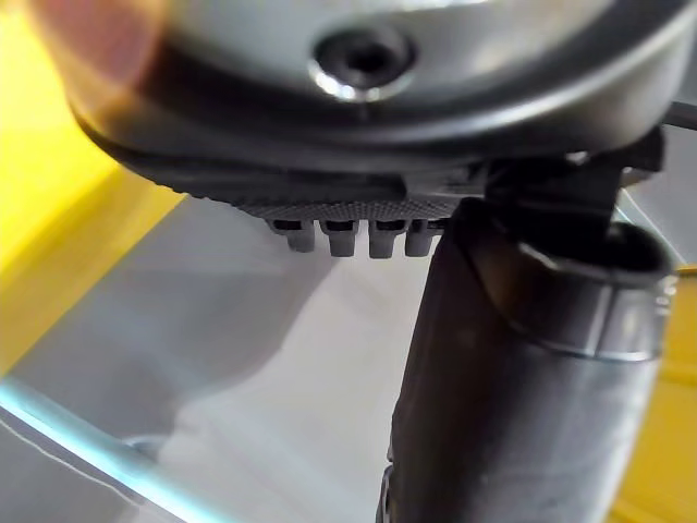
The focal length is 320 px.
Verify: the spot at pixel <284, 199> has smaller depth from the camera than the spot at pixel <99, 87>. Return a boolean.
False
Camera distance of the spot at pixel <451, 437>? I need it in millimeters.
59 millimeters.
Now determine: the spot at pixel <566, 464> or the spot at pixel <394, 498>, which is farther from the camera?
The spot at pixel <394, 498>.
Judging from the image, how far is the spot at pixel <445, 182> from the spot at pixel <284, 199>? I need it in millimeters.
35 millimeters.
In the actual world, the spot at pixel <32, 43> is how far from the spot at pixel <99, 87>? I need it in millimeters.
192 millimeters.
Does the spot at pixel <32, 43> or the spot at pixel <445, 182> sit farther from the camera?
The spot at pixel <32, 43>.
